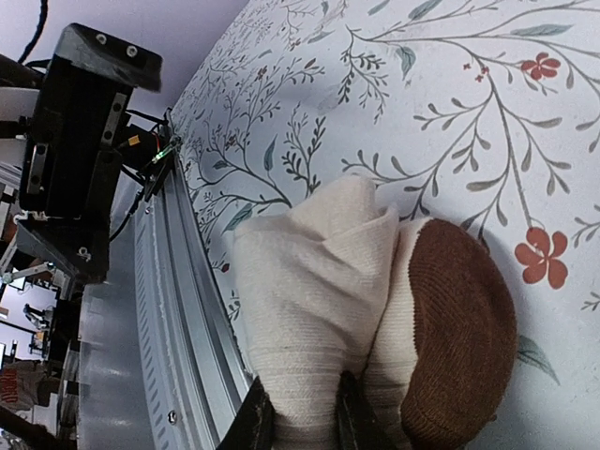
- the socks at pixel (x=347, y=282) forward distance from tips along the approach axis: 0.007 m
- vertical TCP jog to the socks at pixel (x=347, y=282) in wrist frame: 0.037 m up
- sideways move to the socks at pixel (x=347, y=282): 0.011 m to the right
